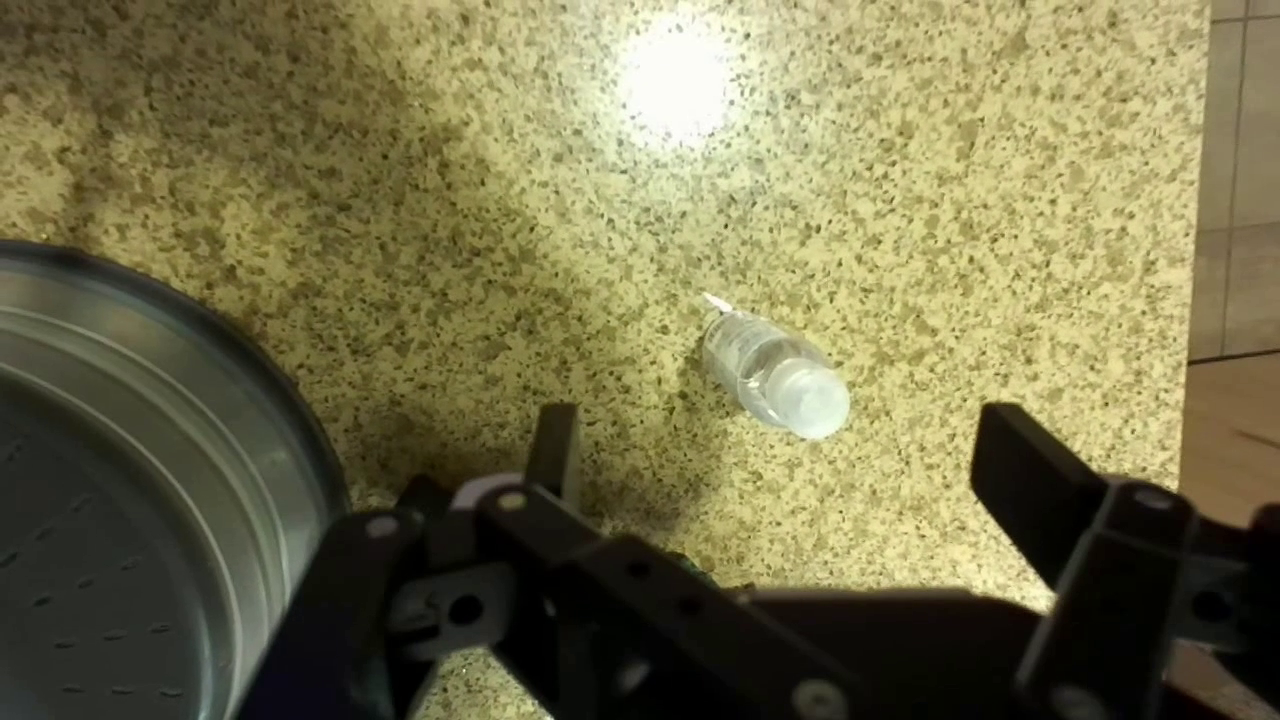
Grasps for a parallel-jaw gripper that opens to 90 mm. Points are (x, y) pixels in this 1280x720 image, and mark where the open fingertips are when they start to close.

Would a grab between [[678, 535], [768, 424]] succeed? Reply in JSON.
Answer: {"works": false, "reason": "finger_hits_object"}

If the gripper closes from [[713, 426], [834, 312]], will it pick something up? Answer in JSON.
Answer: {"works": true}

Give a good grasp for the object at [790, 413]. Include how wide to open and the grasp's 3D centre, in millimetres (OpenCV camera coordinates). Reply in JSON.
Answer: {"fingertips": [[733, 435], [823, 318]], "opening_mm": 55, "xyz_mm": [49, 6, 272]}

